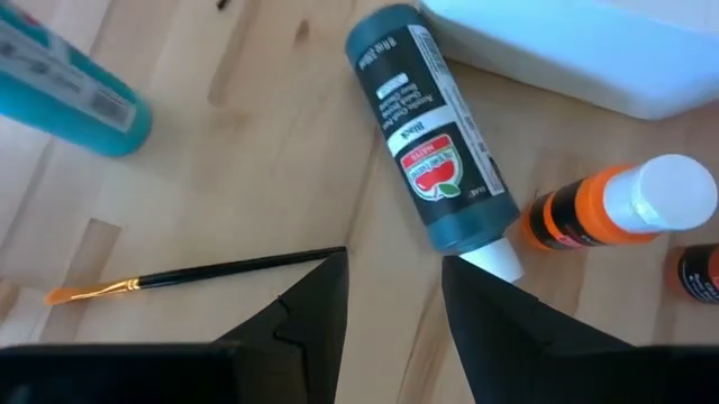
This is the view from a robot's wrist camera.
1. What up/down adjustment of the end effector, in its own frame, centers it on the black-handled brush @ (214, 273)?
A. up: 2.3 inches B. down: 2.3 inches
B
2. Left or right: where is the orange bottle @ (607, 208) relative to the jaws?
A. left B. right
B
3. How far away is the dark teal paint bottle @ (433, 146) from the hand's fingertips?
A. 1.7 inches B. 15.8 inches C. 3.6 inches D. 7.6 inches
C
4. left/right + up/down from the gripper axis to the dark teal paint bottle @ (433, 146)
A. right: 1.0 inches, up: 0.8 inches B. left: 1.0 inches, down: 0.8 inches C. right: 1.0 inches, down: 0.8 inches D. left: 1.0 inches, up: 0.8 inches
A
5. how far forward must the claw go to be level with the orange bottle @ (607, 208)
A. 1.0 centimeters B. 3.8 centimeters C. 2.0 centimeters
B
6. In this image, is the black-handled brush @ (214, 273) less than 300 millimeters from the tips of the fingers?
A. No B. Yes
B
